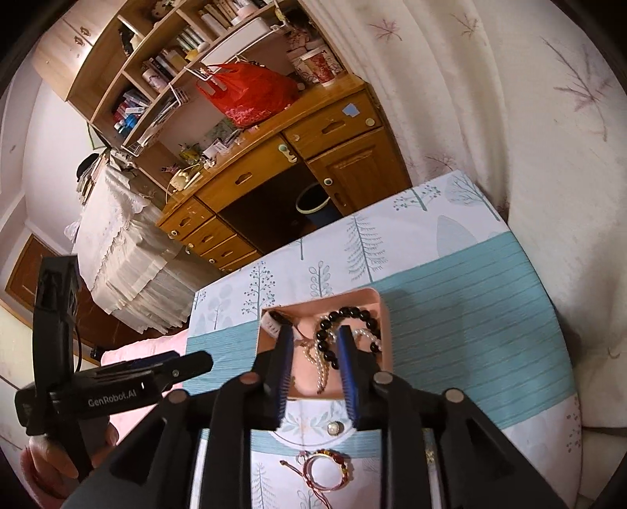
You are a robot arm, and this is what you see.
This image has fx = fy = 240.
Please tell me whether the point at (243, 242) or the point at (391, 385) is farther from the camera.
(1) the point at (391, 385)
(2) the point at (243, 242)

2

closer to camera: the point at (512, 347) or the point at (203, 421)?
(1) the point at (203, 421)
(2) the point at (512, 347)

1

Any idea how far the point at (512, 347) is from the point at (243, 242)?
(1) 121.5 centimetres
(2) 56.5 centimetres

1

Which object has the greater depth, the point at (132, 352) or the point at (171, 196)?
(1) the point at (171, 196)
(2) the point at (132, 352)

1

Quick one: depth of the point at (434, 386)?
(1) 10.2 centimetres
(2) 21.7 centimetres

2

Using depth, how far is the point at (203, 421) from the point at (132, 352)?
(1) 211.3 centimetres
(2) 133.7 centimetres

2

